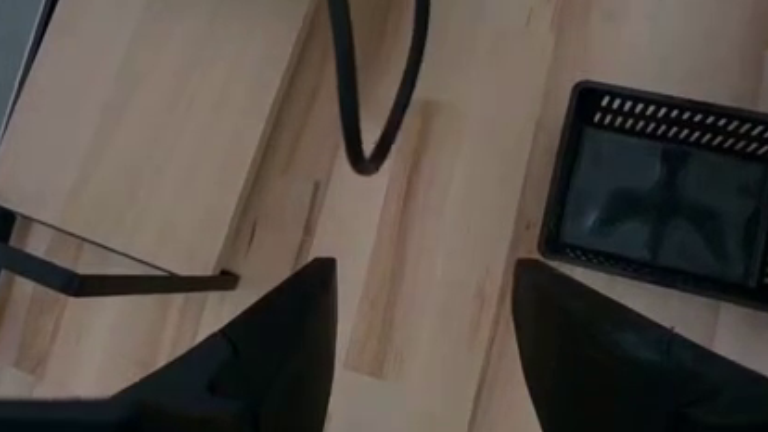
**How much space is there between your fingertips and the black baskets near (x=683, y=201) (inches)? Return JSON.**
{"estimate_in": 13.7}

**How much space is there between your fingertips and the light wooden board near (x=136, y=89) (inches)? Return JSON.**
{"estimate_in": 15.0}

